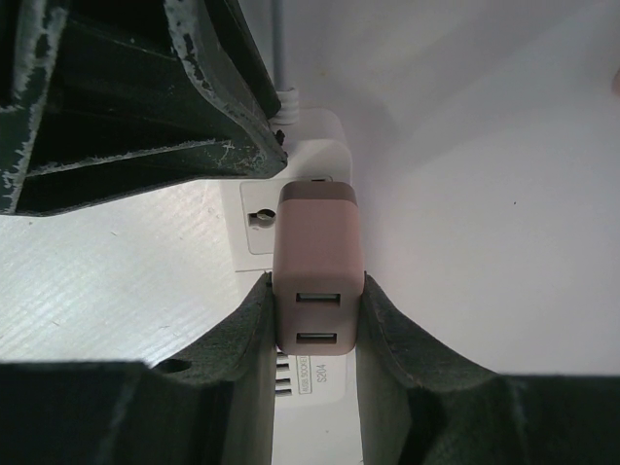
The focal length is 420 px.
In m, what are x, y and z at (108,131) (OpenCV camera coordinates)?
(-0.045, -0.023, 0.095)

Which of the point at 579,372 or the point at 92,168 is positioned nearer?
the point at 92,168

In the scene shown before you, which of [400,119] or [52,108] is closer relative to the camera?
[52,108]

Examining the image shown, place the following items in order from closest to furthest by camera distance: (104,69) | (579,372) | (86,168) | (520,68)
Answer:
(104,69)
(86,168)
(520,68)
(579,372)

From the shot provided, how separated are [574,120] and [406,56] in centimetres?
8.4

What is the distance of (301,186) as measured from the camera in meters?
0.137

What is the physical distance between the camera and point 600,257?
22.8 centimetres

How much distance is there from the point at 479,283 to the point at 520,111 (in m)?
0.099

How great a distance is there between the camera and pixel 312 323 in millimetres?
122

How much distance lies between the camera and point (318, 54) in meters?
0.156

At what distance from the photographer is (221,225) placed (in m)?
0.197

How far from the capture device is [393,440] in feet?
0.209

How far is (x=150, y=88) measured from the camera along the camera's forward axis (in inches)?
3.38

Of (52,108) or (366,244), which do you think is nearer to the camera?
(52,108)

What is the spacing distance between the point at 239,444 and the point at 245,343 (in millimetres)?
25

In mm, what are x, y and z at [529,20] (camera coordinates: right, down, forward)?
(83, -80, 154)

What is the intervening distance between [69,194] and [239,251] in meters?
0.071

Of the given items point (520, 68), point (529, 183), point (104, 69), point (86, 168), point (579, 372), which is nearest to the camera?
point (104, 69)

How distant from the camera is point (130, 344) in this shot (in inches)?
9.41

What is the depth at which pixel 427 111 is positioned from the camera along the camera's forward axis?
0.171 meters

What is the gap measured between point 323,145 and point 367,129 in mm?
38

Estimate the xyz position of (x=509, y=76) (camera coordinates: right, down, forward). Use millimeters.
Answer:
(80, -63, 165)

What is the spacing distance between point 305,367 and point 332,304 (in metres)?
0.107
